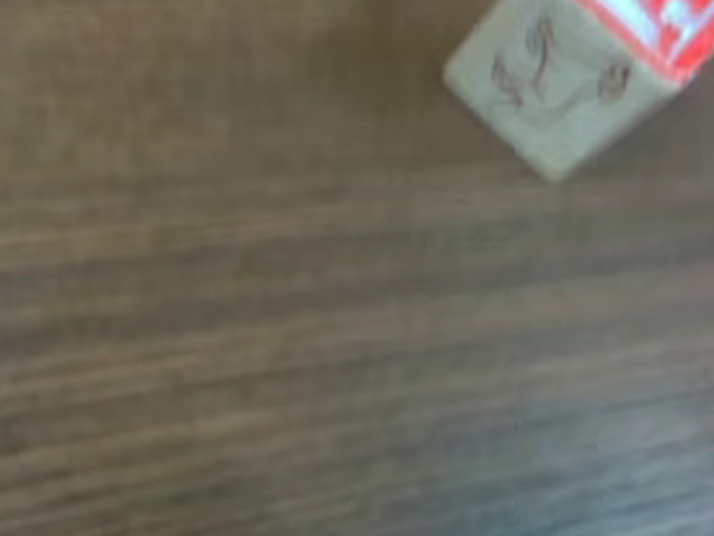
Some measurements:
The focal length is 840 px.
Which is nearest the camera out of the surface at column 53, row 397 and the surface at column 492, row 446?

The surface at column 53, row 397.

Which is nearest the camera out of the surface at column 133, row 205 and the surface at column 495, row 208?

The surface at column 133, row 205.

Tell me how far into the scene the surface at column 27, row 350 sits, measured from the camera.

About 11.4 cm.

how far away is the surface at column 236, row 516 from the camera in this shot

About 11.7 cm.

How far off is the surface at column 353, row 454 from whoever took this picture?

About 12.9 cm.

